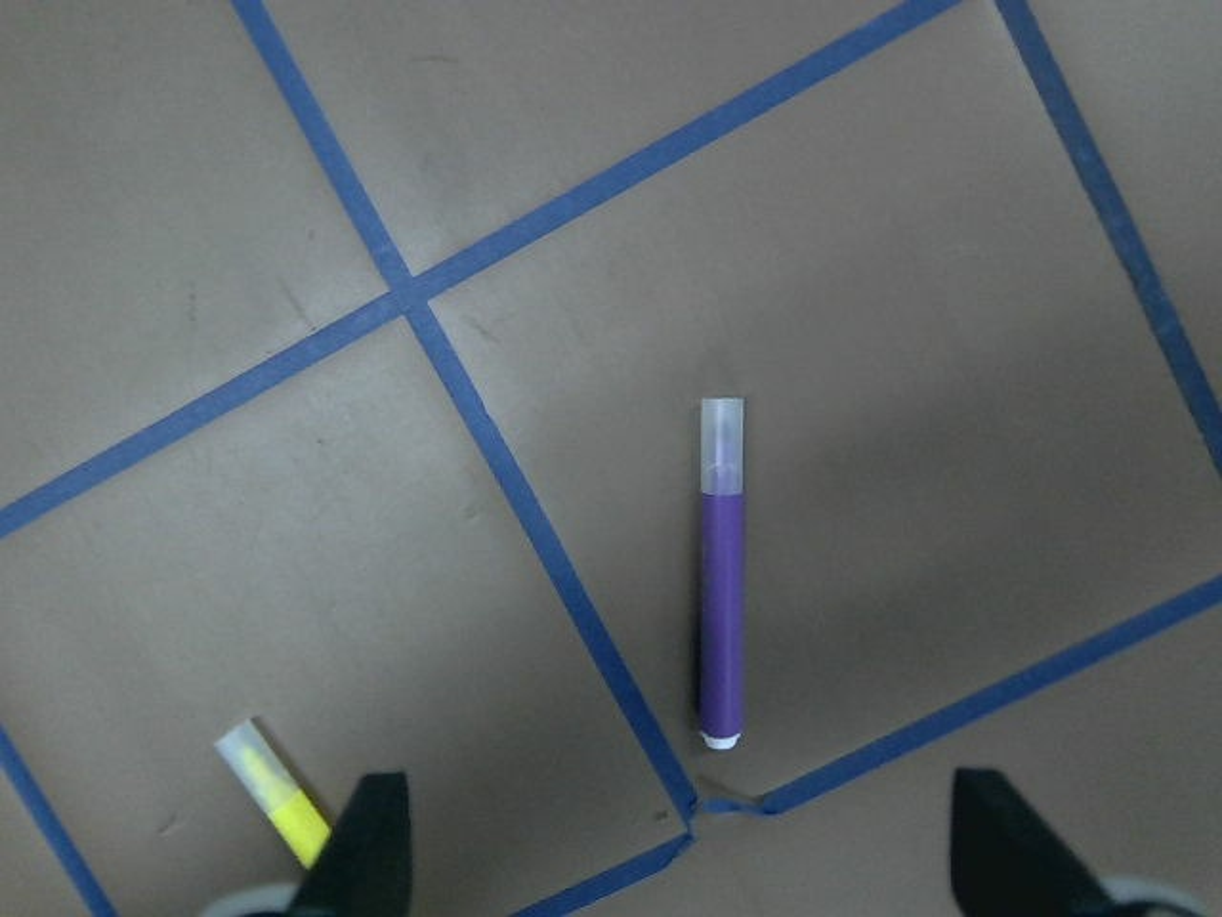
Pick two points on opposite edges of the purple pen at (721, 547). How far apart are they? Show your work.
Real size ≈ 12.4 cm
Edges: (720, 749), (723, 398)
Size in the image = √((723 − 720)² + (749 − 398)²) = 351 px
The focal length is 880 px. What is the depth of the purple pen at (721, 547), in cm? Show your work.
Distance = focal length × real size ÷ size in the image = 880 × 12.4 ÷ 351 = 31.1 cm
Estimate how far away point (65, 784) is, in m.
0.330
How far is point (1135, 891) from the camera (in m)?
0.307
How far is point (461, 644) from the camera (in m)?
0.316
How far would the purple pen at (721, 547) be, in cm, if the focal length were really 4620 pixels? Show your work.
Distance = focal length × real size ÷ size in the image = 4620 × 12.4 ÷ 351 = 163.2 cm
